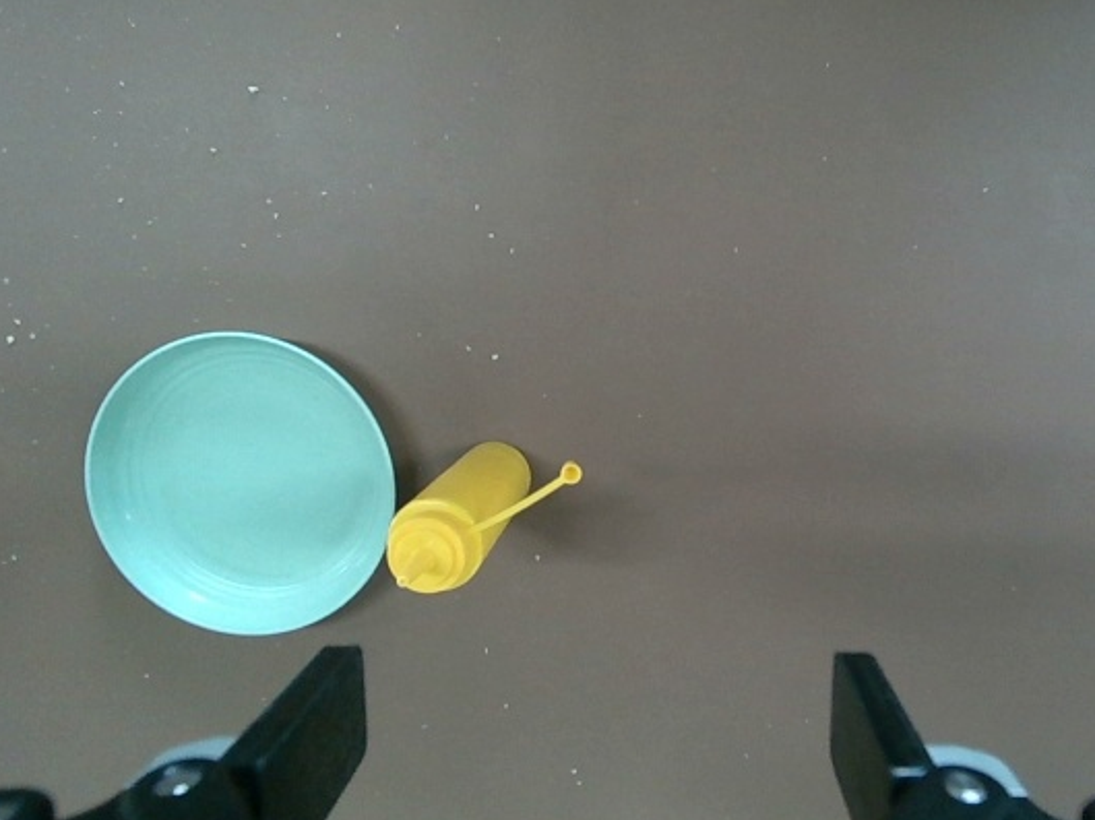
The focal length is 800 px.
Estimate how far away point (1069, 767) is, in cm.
55.0
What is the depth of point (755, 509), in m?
0.527
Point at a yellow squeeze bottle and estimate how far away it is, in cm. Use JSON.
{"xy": [443, 531], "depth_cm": 38.2}
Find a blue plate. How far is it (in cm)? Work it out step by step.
Pixel: (236, 463)
Edge pixels: (85, 483), (393, 483)
Apparent span = 393 - 85 = 308 px
Actual span ≈ 19.6 cm
Depth = focal length * actual span / apparent span = 800 * 19.6 / 308 = 50.9 cm
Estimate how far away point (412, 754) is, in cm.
55.5
